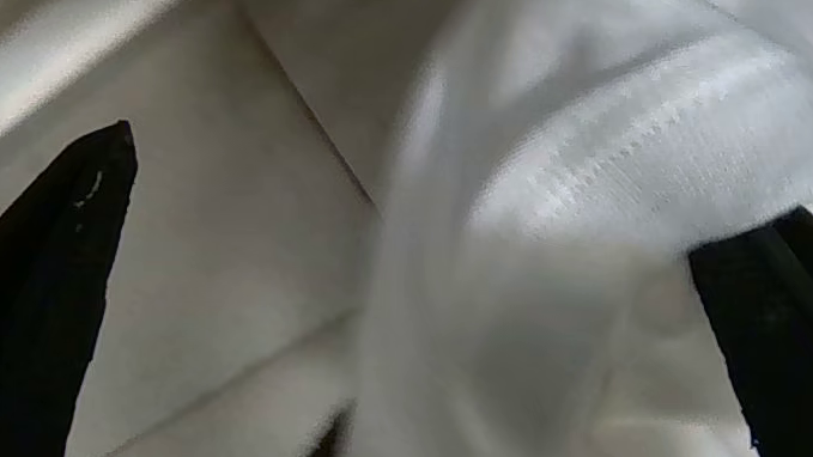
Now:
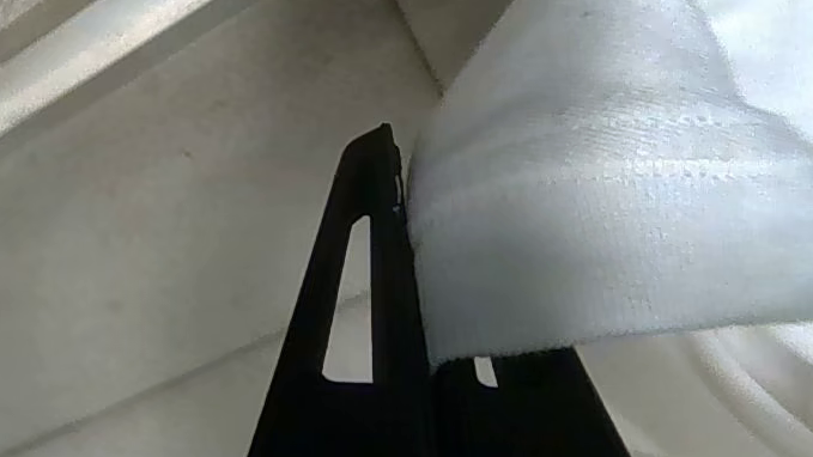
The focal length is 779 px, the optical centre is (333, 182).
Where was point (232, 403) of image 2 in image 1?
out of view
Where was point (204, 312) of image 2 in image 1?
[115, 389]
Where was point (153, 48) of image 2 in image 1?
[27, 127]
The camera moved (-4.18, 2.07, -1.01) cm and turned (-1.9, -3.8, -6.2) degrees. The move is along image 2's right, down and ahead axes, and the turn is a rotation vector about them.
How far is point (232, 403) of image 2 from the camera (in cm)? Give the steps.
Same point in image 1: out of view, so can't triangulate
Depth by eye ≈ 67.4 cm
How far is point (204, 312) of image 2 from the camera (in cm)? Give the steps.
Same point in image 1: (115, 389)
Lens distortion: small
With the camera's turn undone = (115, 389) rotated by (1.9, 3.8, 6.2) degrees = (152, 337)
Shift in x = 152 − 204 = -52 px
Pixels from centre = 152 − 333 = -181 px
Depth = (focal length × move right − pixels from centre × move ahead) / shift = (779 × (-4.18) − (-181) × (-1.01)) / (-52) = (-3256.22 − 182.81) / (-52) = -3439.03 / (-52) = 66.1 cm
